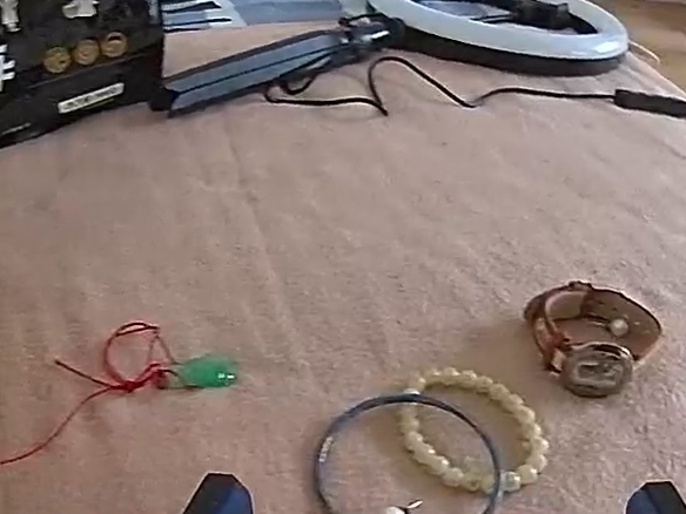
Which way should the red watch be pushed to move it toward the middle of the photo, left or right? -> Left
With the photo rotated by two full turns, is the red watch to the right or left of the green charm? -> Right
